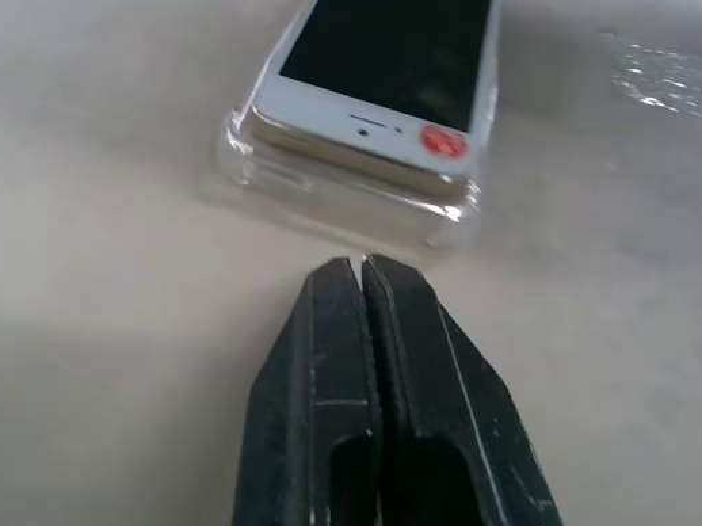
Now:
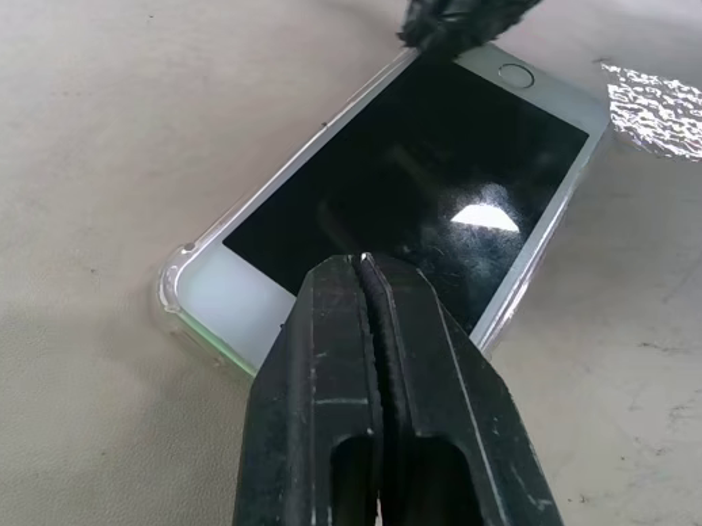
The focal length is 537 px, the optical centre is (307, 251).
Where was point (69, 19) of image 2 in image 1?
out of view
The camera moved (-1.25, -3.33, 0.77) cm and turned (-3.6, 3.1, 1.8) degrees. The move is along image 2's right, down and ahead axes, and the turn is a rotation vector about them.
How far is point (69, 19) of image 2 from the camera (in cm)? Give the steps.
In image 1: out of view, so can't triangulate
Depth: about 14.2 cm
